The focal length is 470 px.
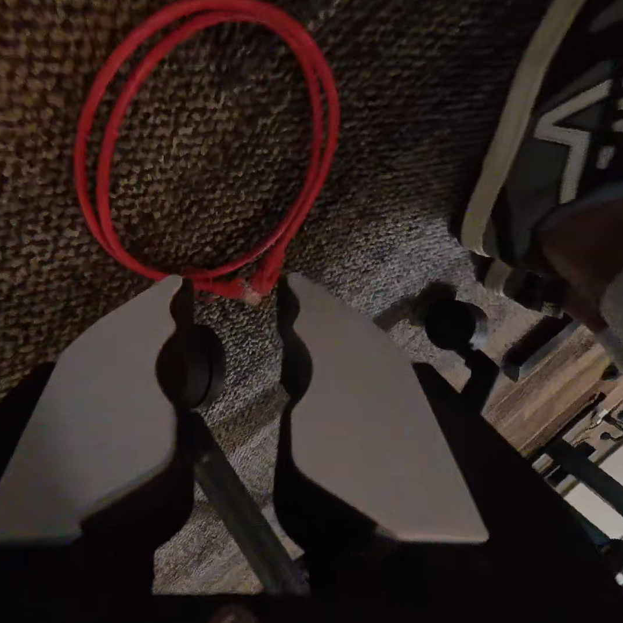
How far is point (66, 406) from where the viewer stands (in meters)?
0.078

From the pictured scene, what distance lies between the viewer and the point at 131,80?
20.2 cm

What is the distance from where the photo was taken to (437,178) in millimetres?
424

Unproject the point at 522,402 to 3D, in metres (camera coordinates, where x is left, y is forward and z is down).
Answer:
(-0.516, 1.276, 0.231)

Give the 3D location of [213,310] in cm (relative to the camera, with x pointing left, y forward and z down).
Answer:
(7.5, 33.9, -0.1)

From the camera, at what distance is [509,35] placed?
36.9 centimetres

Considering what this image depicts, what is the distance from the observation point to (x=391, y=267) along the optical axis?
46.8cm

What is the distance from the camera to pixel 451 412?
0.087 meters

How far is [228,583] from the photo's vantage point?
0.736m

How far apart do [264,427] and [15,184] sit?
0.364 m

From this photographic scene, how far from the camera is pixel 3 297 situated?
8.93 inches

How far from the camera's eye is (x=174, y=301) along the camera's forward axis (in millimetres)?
111

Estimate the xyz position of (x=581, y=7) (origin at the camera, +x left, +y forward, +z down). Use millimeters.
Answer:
(-186, 367, -215)
